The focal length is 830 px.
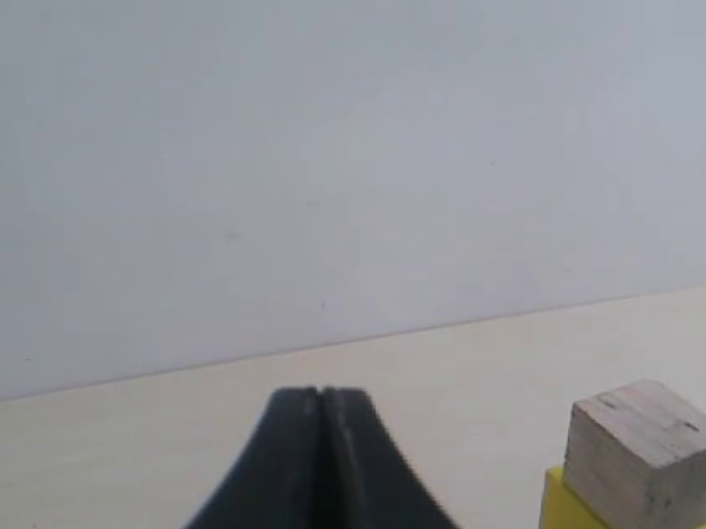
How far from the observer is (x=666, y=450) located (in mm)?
368

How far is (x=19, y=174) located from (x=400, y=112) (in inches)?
11.60

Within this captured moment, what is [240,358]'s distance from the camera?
730mm

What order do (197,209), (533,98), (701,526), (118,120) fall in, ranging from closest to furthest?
(701,526)
(118,120)
(197,209)
(533,98)

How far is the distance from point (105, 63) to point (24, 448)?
0.293m

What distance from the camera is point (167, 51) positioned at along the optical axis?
580 millimetres

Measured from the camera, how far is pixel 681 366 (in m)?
0.746

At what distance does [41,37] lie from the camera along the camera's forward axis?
0.549m

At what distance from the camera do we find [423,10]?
24.81 inches

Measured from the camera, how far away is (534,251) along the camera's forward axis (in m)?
0.785

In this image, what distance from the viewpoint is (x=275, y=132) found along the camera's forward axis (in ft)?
2.094

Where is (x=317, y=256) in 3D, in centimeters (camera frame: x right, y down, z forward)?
(-3.0, -0.7, 70.7)

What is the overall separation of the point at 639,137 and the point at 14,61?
52.9cm

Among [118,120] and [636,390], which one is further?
[118,120]

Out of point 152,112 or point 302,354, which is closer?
point 152,112

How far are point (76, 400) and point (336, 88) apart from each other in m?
0.327

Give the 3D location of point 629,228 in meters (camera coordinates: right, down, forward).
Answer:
(0.264, -0.035, 0.808)

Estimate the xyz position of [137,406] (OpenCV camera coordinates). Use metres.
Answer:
(-0.173, 0.114, 0.667)

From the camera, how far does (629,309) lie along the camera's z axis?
2.717 ft

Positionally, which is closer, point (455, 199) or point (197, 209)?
point (197, 209)

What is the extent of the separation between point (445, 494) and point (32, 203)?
36.5 centimetres

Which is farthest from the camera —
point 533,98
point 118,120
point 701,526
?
point 533,98

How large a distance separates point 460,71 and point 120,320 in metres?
0.342
